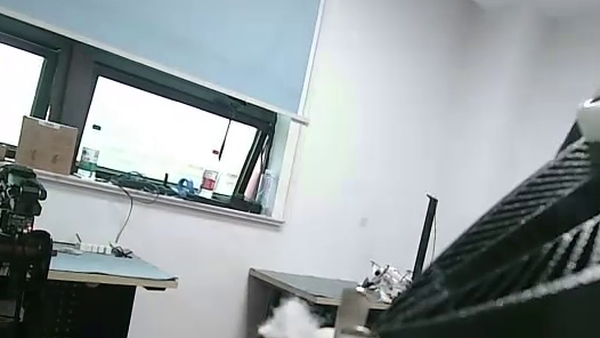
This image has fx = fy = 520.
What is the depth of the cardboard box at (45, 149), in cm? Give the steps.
Actual size ≈ 16.3 cm
Edge pixels: (42, 169), (51, 122)
Size in the image = √((51 - 42)² + (169 - 122)²) = 48 px
Distance from the camera = focal length × actual size / size in the image = 520 × 16.3 / 48 = 176.6 cm
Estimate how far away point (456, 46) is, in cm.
285.9
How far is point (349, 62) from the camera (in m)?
2.47
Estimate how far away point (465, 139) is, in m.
2.90
